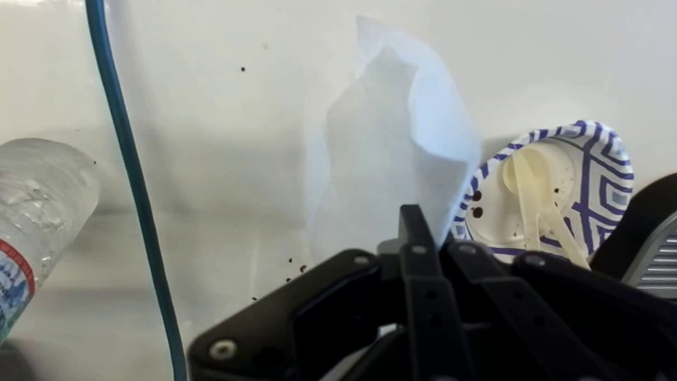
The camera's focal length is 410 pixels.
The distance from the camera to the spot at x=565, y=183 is 34.2 cm.
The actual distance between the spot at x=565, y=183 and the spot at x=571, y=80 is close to 8.6 cm.
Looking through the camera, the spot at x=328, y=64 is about 27.3 cm away.
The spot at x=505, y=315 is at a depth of 9.0 cm.
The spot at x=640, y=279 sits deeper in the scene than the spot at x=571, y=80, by 5.4 cm.
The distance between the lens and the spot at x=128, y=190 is 29.4 cm.
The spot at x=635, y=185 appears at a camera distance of 36.7 cm.
